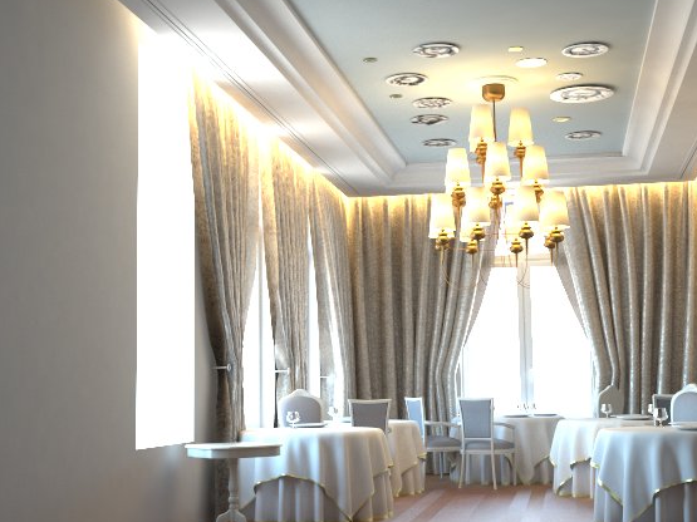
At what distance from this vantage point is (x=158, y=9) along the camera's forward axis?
8329 millimetres

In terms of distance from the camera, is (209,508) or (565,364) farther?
(565,364)

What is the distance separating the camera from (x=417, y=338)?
52.7ft

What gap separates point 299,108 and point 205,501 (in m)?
4.00

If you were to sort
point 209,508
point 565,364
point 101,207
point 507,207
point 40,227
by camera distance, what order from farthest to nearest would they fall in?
1. point 565,364
2. point 507,207
3. point 209,508
4. point 101,207
5. point 40,227

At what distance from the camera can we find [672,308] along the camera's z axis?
1550 centimetres

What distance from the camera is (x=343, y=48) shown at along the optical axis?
33.5 ft

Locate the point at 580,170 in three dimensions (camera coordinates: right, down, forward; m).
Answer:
(3.16, -1.24, 15.20)

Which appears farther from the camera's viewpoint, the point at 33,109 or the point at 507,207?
the point at 507,207

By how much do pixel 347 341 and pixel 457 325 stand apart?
1.60 meters

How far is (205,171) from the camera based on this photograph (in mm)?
10304

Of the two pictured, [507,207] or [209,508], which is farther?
[507,207]

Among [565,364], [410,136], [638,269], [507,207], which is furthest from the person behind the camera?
[565,364]

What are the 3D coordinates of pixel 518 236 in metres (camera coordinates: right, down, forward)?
(1.77, -0.26, 11.64)

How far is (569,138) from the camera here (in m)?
14.0

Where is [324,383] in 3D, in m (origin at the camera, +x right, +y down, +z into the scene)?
(-0.33, 1.68, 15.27)

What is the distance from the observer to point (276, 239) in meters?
12.7

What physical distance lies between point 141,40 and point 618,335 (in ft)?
29.2

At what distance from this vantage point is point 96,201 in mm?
8134

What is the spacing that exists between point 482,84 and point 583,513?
14.3 ft

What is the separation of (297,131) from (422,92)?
1495mm

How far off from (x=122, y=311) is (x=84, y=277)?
0.71 meters

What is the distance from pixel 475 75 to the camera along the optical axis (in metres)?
11.2
